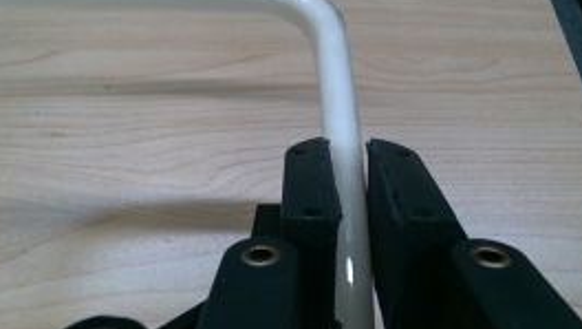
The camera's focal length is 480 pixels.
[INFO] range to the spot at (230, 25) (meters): 0.266
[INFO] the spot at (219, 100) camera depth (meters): 0.238
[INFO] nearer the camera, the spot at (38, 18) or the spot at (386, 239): spot at (386, 239)
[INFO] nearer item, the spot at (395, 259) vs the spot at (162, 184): spot at (395, 259)
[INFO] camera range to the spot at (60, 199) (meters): 0.211
